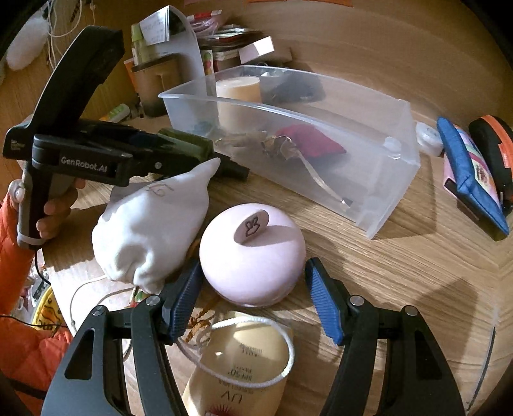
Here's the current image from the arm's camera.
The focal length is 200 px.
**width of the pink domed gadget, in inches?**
roughly 2.2 inches

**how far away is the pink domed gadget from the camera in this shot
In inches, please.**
roughly 3.7 inches

